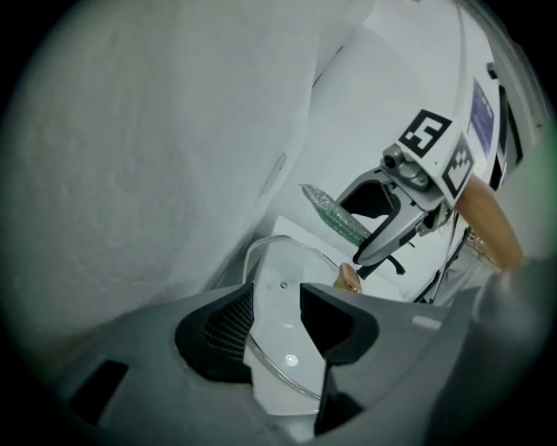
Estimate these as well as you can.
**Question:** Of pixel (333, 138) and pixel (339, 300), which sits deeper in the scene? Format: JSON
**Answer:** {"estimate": "pixel (333, 138)"}

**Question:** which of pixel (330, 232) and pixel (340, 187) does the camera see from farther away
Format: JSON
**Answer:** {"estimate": "pixel (330, 232)"}

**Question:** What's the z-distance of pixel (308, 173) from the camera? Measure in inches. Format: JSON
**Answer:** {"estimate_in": 15.1}

